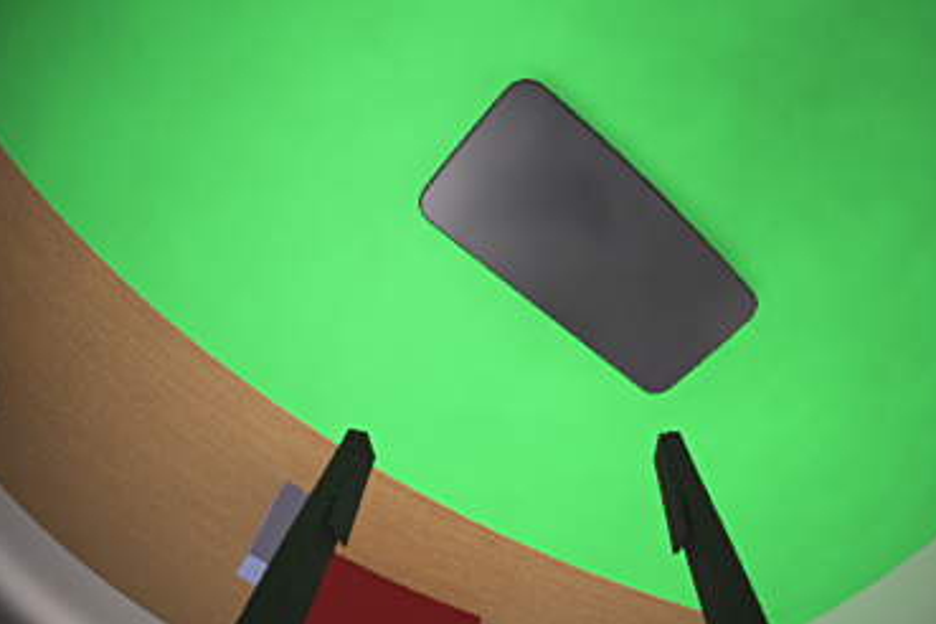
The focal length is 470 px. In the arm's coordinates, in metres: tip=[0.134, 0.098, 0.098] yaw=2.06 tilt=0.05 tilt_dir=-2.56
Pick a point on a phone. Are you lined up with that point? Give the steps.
Phone: at (587, 239)
Where the gripper would land: (524, 297)
Error right in the picture ≈ 0.027 m
Error up in the picture ≈ 0.030 m
Picture right, in the arm's axes = (cos(yaw), sin(yaw)) = (cos(2.06), sin(2.06)) = (-0.470, 0.883)
Picture up, in the arm's axes = (-sin(yaw), cos(yaw)) = (-0.883, -0.470)
Move = error right * picture right + error up * picture up = 0.027 * (-0.470, 0.883) + 0.030 * (-0.883, -0.470) = (-0.039, 0.010) m
Goal = tip + move = (0.134, 0.098) + (-0.039, 0.010) = (0.095, 0.108) m
Distance to move = sqrt((-0.039)^2 + 0.010^2) = 0.040 m
Lined up (within 0.02 m)? 0.040 >= 0.02, so no
